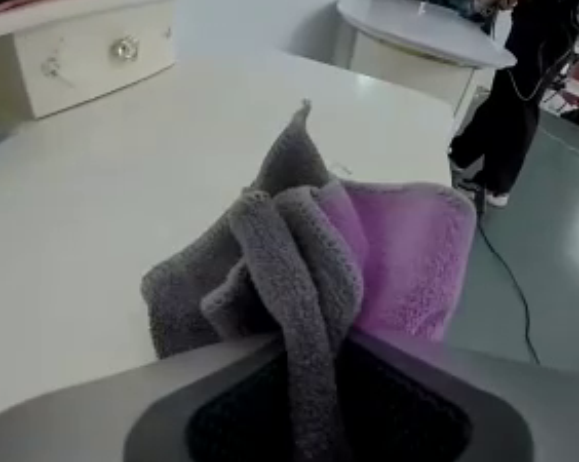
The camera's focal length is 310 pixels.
Between the surface at (399, 93) and the cloth at (374, 259), the one closer to the camera is the cloth at (374, 259).
From the viewpoint of this photo, the surface at (85, 358) is 114 mm away.
Between the surface at (541, 169) and the surface at (481, 366), the greater distance from the camera belongs to the surface at (541, 169).
